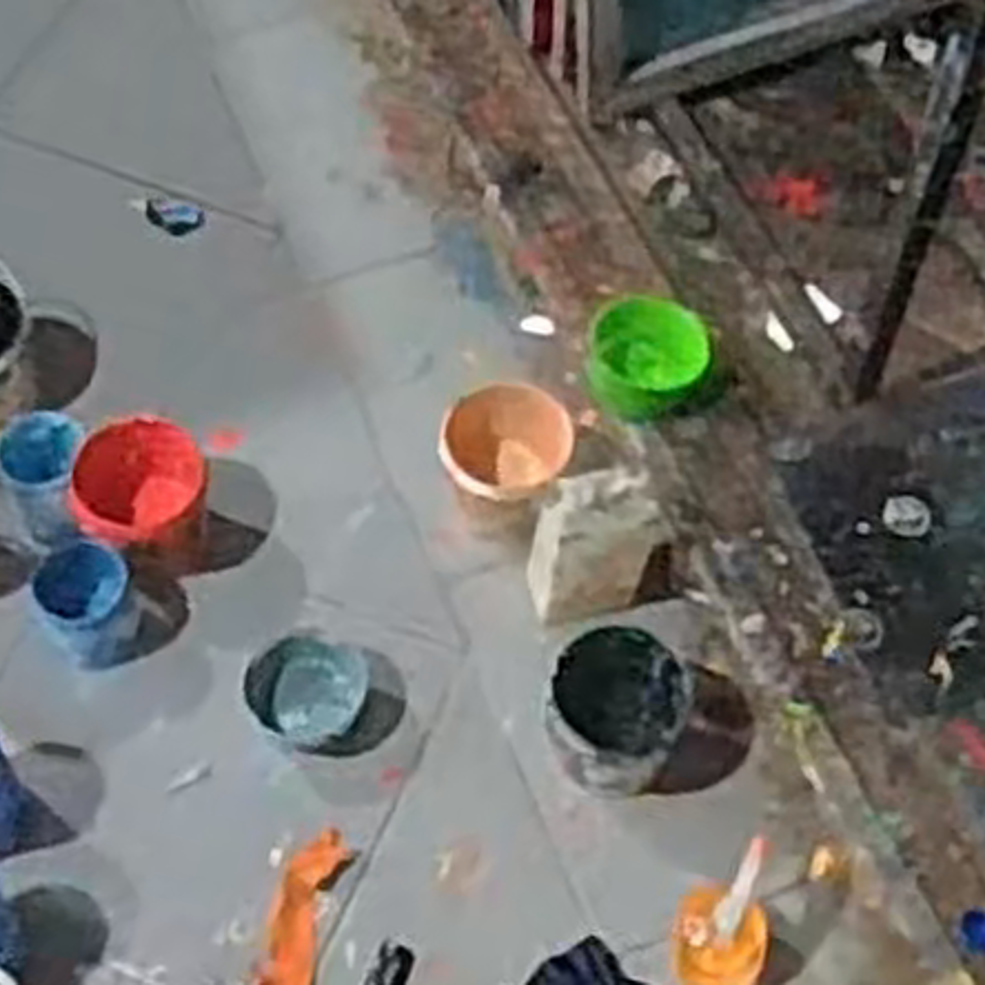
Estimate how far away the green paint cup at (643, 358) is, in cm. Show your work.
Endpoints: (586, 358), (716, 358)
Real span: about 12.8 cm
Apparent span = 716 - 586 = 130 px
Focal length: about 1700 px
Distance = focal length * real span / apparent span = 1700 * 12.8 / 130 = 167.4 cm
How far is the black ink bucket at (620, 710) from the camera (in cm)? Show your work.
Endpoints: (619, 624), (619, 796)
Real span: about 15.8 cm
Apparent span = 796 - 624 = 172 px
Distance = focal length * real span / apparent span = 1700 * 15.8 / 172 = 156.2 cm
